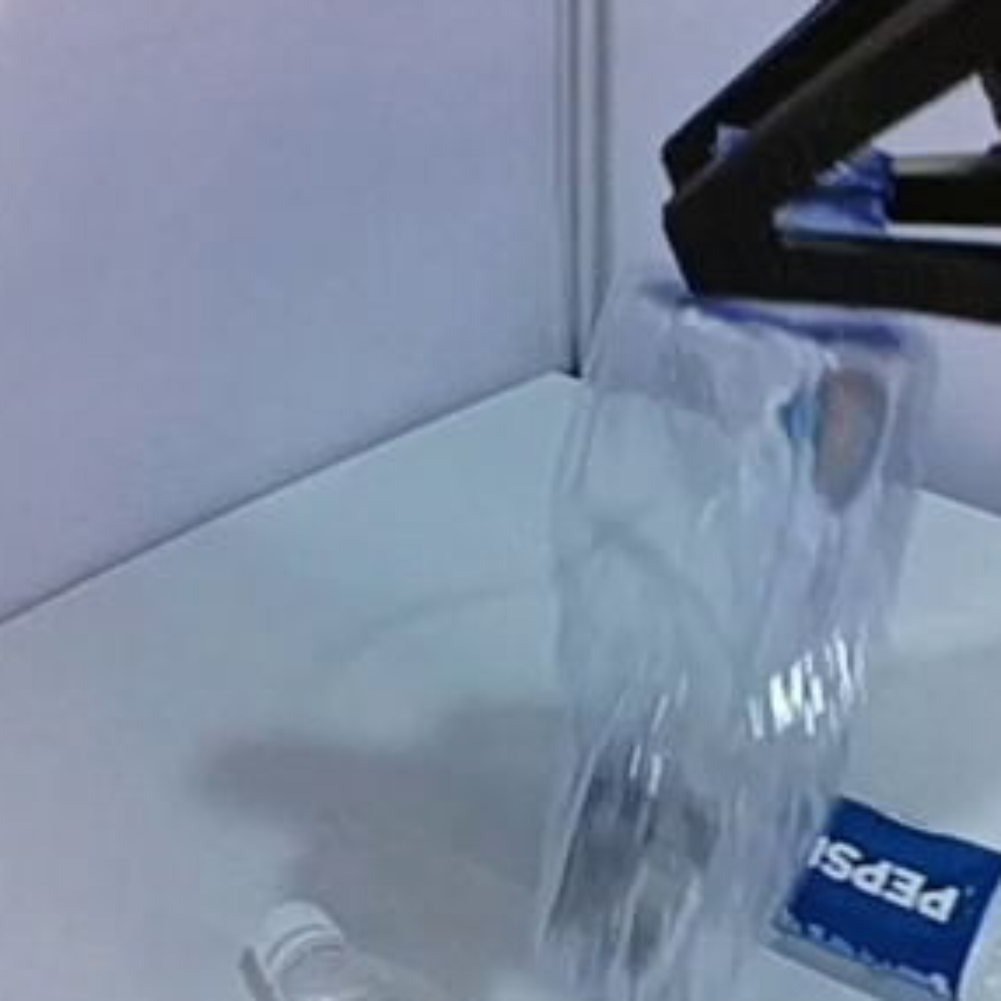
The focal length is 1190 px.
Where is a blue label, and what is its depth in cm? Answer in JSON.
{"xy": [894, 897], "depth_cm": 38.4}
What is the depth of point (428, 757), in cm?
51.8
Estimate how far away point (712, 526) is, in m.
0.183
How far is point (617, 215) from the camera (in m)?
0.867
